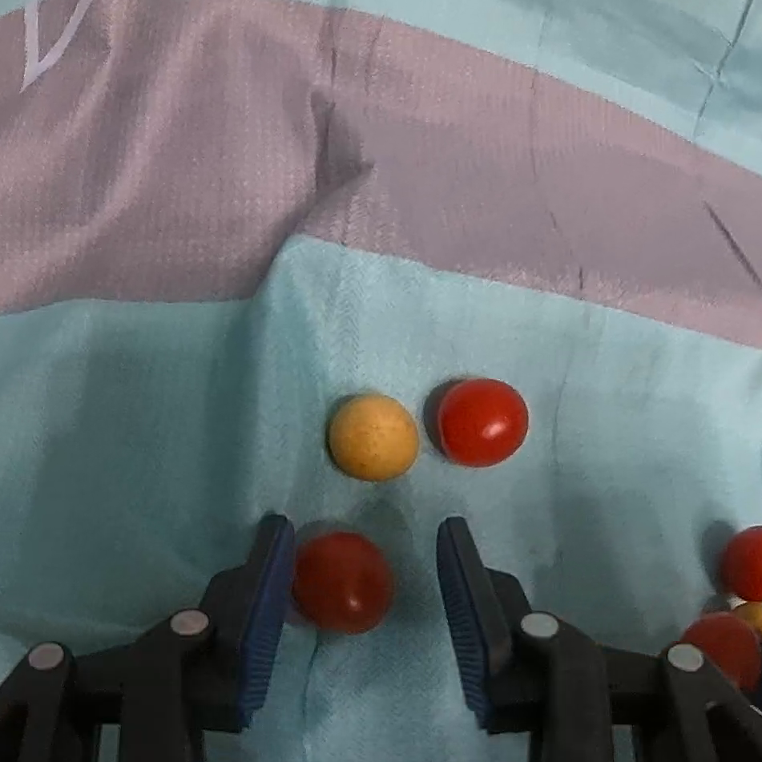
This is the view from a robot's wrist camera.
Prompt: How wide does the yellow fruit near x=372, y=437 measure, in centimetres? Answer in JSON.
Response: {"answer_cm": 2.7}

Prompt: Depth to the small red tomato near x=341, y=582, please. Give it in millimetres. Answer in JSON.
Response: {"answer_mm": 120}

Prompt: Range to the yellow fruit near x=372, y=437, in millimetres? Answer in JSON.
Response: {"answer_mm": 138}

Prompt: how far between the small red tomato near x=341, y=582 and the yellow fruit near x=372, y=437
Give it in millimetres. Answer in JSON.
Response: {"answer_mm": 41}

